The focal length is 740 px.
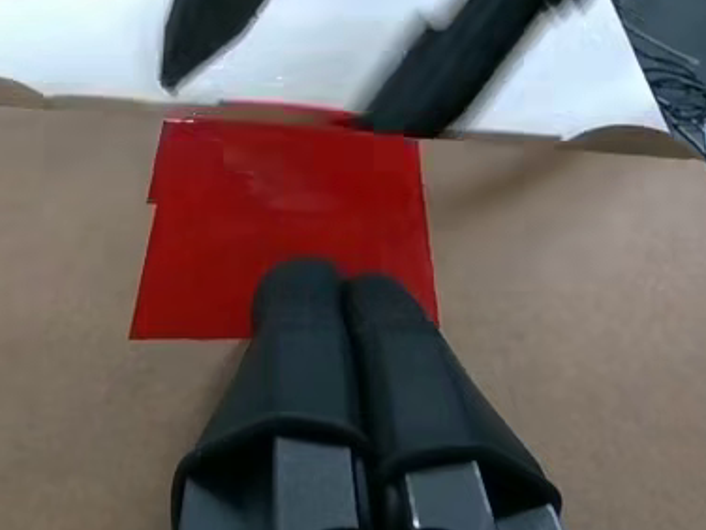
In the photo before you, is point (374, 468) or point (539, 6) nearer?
point (374, 468)

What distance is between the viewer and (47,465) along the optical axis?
0.091 meters

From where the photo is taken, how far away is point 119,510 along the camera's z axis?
3.46 inches

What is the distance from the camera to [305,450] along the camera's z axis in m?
0.063

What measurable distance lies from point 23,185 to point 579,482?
0.100 meters

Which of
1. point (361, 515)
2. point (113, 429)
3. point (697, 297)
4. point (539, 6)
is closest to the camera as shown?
point (361, 515)

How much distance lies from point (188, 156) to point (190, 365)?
45 millimetres

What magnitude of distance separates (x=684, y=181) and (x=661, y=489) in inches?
2.59

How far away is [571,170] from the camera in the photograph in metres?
0.142

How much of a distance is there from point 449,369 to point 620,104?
0.631 ft

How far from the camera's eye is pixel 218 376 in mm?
102

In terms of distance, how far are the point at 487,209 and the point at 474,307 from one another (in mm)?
22

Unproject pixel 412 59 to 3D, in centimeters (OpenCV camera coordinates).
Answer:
(1.3, -4.8, 17.4)

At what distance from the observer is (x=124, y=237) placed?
11.8 centimetres

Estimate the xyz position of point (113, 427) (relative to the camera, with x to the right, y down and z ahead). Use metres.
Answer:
(-0.032, 0.022, 0.095)

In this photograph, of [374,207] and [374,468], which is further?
[374,207]

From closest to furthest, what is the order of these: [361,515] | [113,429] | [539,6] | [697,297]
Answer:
[361,515] → [113,429] → [697,297] → [539,6]

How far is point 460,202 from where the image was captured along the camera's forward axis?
0.131 meters

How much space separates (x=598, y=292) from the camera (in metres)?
0.123

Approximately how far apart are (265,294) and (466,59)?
95 millimetres

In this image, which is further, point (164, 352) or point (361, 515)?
point (164, 352)

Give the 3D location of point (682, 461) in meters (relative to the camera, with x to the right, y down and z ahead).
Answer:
(0.045, 0.027, 0.106)

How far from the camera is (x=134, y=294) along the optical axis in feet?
0.362
